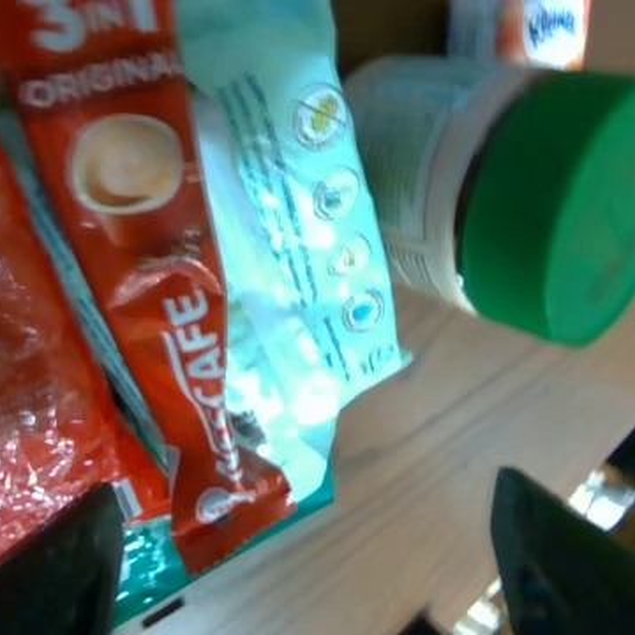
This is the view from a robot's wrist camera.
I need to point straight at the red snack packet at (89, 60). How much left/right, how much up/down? Adjust 3.0 centimeters to the left and 7.0 centimeters up.
